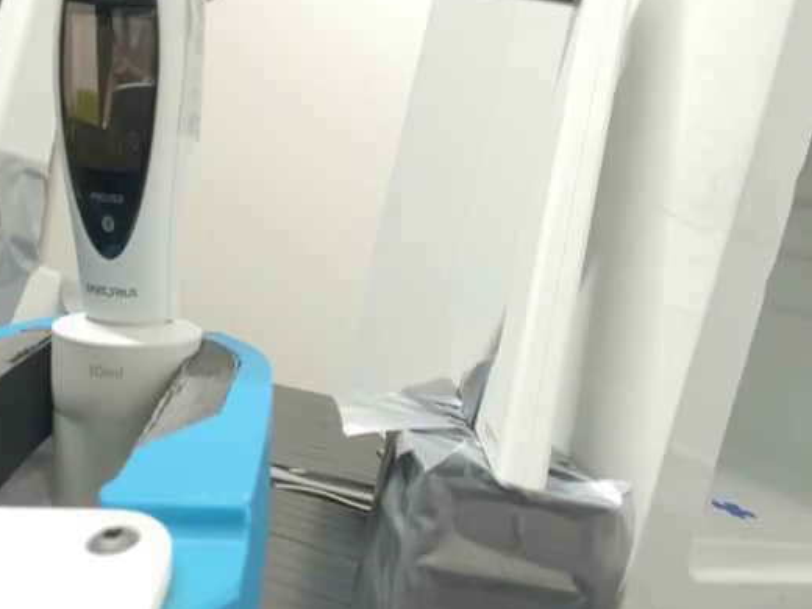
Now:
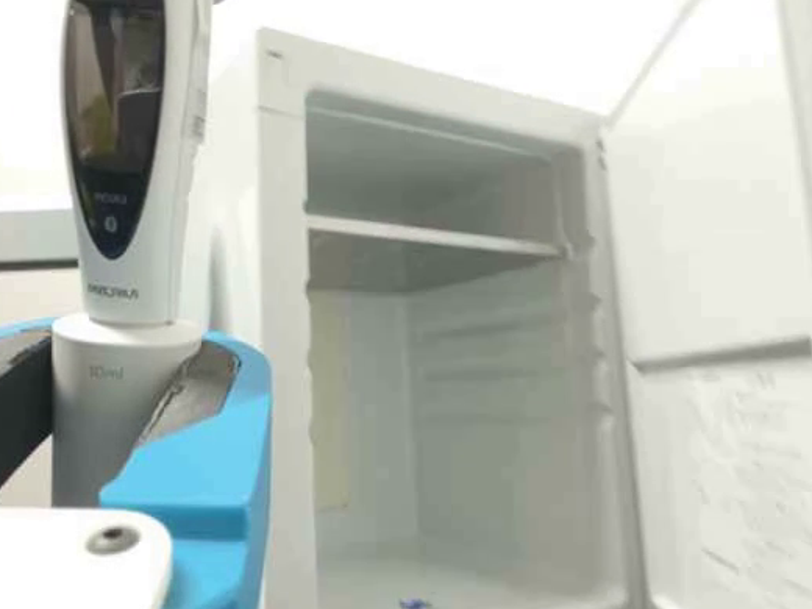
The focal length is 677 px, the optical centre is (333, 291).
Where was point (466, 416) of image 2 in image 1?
[799, 308]
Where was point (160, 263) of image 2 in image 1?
moved
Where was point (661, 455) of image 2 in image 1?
out of view
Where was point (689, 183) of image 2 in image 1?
out of view
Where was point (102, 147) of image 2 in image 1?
moved
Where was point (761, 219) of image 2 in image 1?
out of view
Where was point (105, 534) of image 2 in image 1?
on the gripper
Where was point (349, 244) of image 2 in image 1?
out of view
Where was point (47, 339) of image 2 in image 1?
on the gripper
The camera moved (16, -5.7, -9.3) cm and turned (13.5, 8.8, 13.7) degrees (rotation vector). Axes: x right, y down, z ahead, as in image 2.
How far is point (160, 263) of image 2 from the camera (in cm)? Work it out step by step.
In image 1: it moved, so can't triangulate
Depth by eye ≈ 11.9 cm
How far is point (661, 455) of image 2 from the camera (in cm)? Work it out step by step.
In image 1: out of view, so can't triangulate
Depth by eye ≈ 48.3 cm
